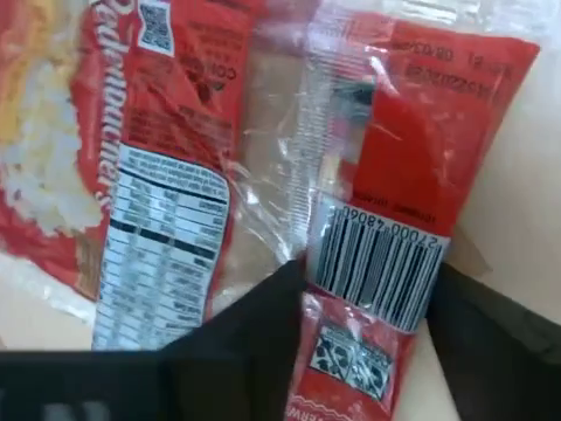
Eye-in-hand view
Where, left or right, would the bag @ column 126, row 163 be in a top-bottom flipped copy of the picture? -> left
For a person standing where the camera is and facing the same way, which hand, left or right, is farther from the top packet @ column 389, row 199? -> left
A card covers exactly one half of the image, left or right. Which half must it be if the top packet @ column 389, row 199 is showing? -> left
